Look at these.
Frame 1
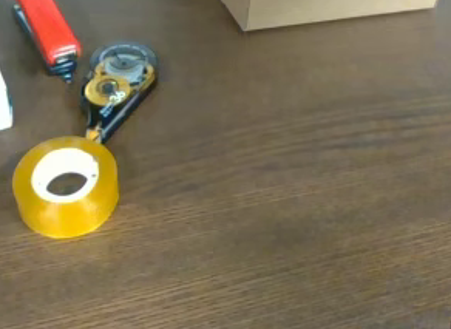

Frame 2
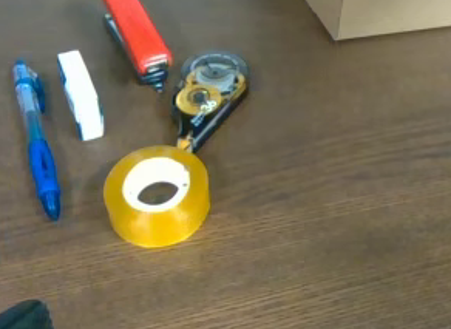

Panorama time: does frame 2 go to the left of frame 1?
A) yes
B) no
A) yes
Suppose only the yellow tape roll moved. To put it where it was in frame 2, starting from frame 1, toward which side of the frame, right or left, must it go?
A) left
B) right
B) right
